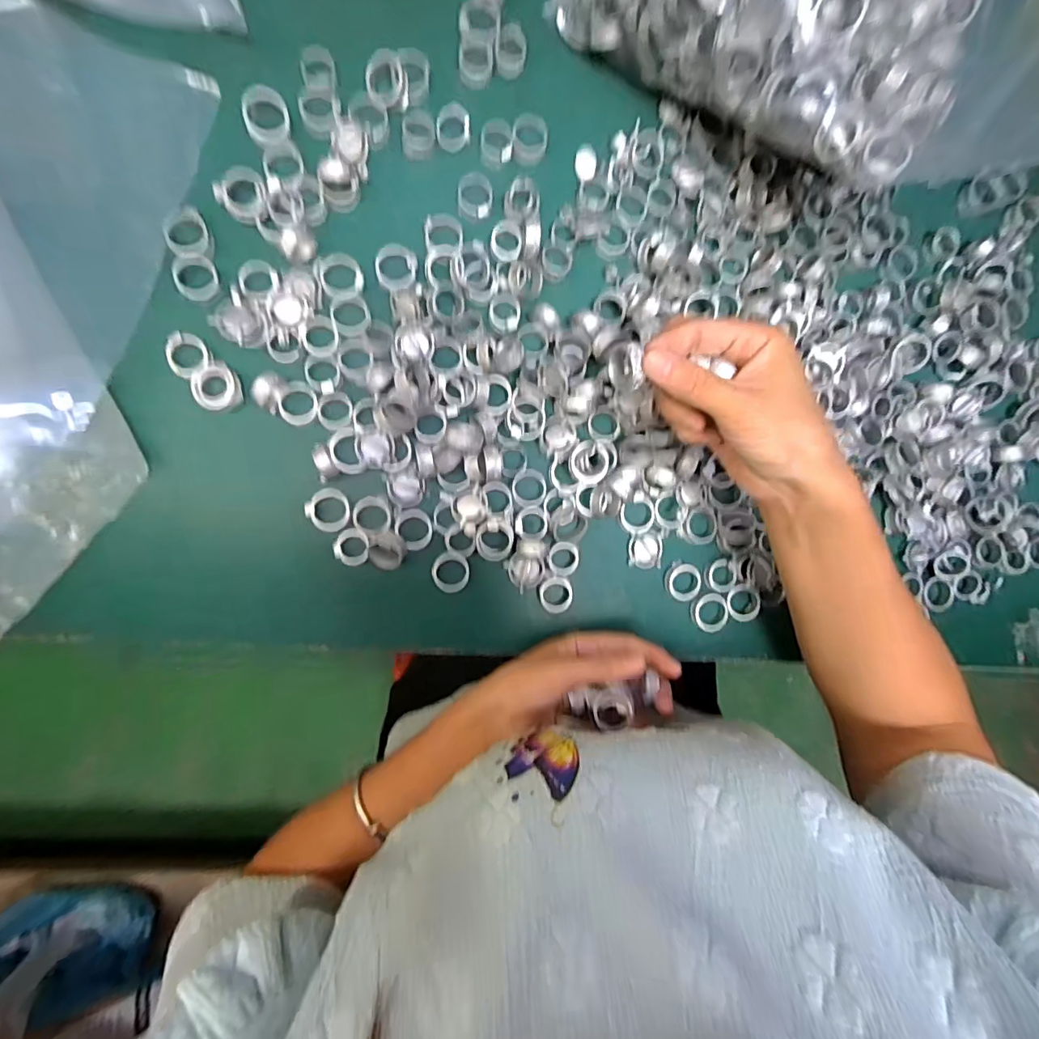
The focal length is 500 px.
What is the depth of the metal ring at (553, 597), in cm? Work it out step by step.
Opposite edges: (554, 576), (554, 614)
Physical size ≈ 2.8 cm
Size in pixels = 614 - 576 = 38 px
Distance = focal length * physical size / size in pixels = 500 * 2.8 / 38 = 36.8 cm
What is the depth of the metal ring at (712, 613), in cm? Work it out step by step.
Opposite edges: (712, 592), (712, 634)
Physical size ≈ 3.1 cm
Size in pixels = 634 - 592 = 42 px
Distance = focal length * physical size / size in pixels = 500 * 3.1 / 42 = 36.9 cm
